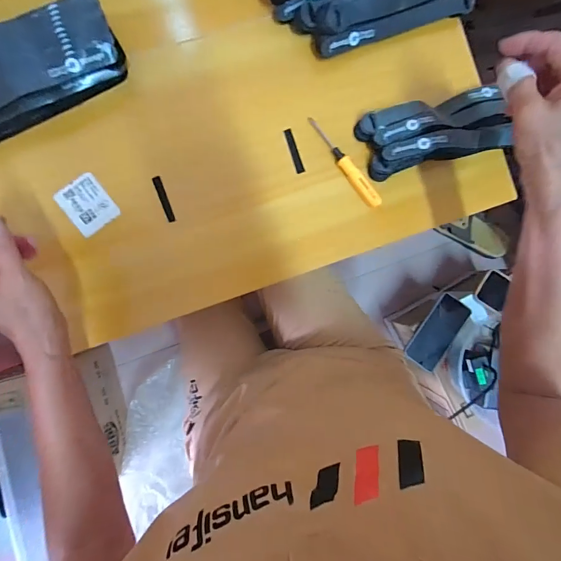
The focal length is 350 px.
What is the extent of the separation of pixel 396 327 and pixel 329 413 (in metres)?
0.607

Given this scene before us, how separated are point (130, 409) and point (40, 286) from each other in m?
0.587

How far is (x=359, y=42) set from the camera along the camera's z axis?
1.353ft

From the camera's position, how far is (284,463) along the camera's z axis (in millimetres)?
257

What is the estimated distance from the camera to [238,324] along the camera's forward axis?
0.525 m

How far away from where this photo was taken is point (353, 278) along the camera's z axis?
100.2cm

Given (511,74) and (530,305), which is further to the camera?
(530,305)

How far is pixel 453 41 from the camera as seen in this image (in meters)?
0.430

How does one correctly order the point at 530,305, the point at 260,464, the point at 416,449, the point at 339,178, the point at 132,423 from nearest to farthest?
1. the point at 416,449
2. the point at 260,464
3. the point at 530,305
4. the point at 339,178
5. the point at 132,423

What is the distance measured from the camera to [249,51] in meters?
0.420

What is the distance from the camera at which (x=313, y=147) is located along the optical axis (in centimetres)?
42.3

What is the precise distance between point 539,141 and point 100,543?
0.483 meters

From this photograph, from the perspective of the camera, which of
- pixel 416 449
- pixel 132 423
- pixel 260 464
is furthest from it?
pixel 132 423

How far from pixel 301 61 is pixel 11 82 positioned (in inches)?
12.10

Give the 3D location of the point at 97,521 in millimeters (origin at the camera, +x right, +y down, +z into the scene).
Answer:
(-160, 211, 310)

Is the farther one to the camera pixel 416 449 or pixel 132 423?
pixel 132 423

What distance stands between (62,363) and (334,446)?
240mm

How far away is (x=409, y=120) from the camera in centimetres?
40.1

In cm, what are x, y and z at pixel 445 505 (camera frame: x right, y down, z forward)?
(9.4, 12.8, 20.1)

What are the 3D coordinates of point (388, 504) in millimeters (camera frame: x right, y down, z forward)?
(63, 131, 208)

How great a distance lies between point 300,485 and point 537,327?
248 millimetres

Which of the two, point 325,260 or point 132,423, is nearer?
point 325,260

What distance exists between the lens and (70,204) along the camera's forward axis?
1.302ft
